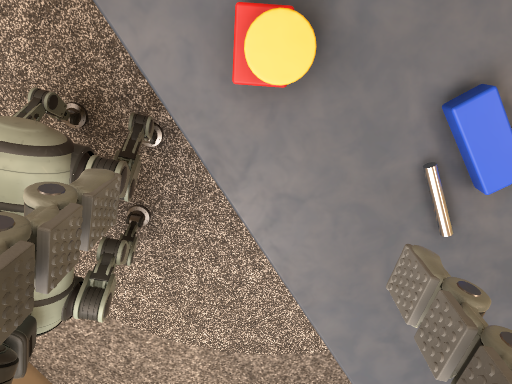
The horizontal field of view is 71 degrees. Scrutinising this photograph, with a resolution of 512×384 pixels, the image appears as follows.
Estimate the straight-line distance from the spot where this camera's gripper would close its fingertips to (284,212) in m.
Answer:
0.331

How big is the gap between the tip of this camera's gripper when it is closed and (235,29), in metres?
0.289

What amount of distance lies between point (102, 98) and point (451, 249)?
1223mm

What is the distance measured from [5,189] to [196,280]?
3.138 feet

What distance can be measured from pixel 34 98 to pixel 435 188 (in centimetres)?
113.2

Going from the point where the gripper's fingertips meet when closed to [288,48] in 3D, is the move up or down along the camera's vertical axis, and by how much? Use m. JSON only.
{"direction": "up", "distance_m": 0.154}

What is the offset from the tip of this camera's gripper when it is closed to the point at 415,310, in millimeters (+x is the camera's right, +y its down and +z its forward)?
(56, 26, -17)

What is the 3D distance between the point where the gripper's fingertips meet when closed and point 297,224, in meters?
0.340

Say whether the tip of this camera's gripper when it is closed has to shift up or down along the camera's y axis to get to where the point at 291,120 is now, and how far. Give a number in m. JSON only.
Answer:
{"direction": "up", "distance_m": 0.102}

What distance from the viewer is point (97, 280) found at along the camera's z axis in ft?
3.316

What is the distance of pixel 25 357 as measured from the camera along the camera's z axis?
2.643 feet

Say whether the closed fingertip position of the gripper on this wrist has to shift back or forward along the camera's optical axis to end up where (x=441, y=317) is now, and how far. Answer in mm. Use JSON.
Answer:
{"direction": "back", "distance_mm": 33}

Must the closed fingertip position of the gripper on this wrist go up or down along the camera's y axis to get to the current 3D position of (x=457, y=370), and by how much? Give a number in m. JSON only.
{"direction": "down", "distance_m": 0.039}

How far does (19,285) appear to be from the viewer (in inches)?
3.42

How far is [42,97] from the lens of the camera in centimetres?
109.3

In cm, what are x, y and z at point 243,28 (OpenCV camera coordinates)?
(-1.3, -16.7, 37.0)

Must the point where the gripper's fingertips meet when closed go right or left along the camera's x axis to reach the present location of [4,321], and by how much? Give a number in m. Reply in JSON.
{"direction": "left", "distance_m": 0.061}

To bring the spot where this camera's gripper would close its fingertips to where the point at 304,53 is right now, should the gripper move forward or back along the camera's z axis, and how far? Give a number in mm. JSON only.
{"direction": "forward", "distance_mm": 200}

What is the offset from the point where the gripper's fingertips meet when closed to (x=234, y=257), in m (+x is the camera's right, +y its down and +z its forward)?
(-0.093, 0.260, 1.381)

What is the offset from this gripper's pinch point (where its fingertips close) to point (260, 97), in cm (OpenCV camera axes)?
(0.3, -12.7, 27.5)
